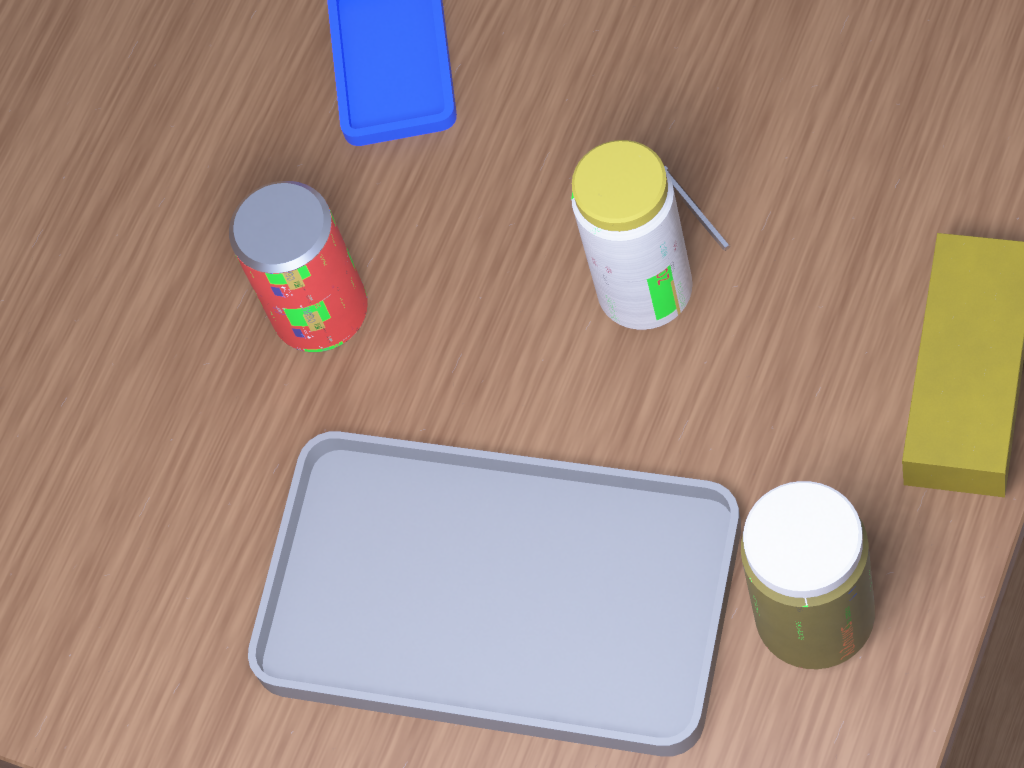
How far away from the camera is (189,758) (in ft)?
5.606

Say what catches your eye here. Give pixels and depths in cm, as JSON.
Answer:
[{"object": "hex key", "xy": [698, 213], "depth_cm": 181.2}, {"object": "block", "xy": [968, 368], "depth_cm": 169.8}]

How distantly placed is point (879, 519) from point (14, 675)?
55.7 cm

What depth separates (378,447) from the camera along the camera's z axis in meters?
1.763

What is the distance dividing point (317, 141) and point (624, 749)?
49.2 cm

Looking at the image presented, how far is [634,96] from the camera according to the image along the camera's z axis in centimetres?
186.4

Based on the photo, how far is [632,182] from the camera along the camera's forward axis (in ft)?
5.463

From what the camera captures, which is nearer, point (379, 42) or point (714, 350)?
point (714, 350)

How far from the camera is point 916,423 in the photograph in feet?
5.536

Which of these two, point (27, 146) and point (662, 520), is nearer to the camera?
point (662, 520)

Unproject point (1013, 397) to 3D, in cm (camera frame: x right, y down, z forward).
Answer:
(30.8, 0.8, 168.5)

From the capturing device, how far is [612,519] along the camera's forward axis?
5.676 ft

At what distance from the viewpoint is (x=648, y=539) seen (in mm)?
1721

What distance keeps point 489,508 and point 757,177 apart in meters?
0.290

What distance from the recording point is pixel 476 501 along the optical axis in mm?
1750

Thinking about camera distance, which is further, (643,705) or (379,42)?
(379,42)

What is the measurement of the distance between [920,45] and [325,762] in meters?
0.623

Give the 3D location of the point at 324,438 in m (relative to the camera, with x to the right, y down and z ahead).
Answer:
(-0.121, 0.035, 1.765)
